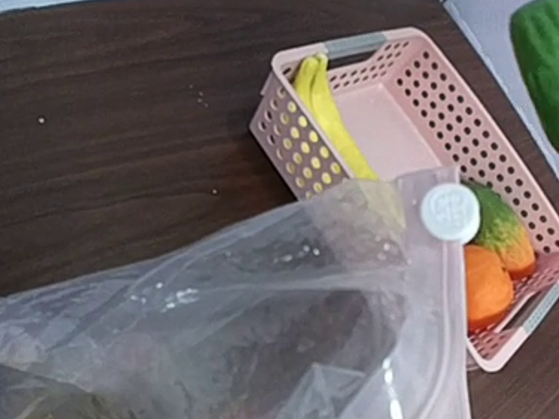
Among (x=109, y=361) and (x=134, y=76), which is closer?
(x=109, y=361)

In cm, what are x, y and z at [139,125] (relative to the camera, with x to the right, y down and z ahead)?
(-11.6, -7.0, 40.3)

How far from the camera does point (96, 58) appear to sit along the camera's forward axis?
41.7 cm

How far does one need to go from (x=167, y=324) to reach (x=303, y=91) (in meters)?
0.219

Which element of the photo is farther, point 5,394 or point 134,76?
point 134,76

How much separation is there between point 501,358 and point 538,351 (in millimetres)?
178

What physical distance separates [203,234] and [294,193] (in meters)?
0.094

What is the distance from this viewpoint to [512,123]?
25.39 inches

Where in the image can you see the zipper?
[440, 383]

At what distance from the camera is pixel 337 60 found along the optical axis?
442mm

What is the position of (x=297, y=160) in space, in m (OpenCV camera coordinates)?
(0.014, -0.040, 0.412)

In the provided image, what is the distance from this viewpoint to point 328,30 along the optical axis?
0.561 meters

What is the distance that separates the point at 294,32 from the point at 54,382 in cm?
42.7

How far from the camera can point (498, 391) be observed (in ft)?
1.379

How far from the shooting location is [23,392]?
25.9cm

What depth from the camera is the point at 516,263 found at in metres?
0.441

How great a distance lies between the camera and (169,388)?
0.284 meters

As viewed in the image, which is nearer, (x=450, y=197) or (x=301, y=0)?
(x=450, y=197)
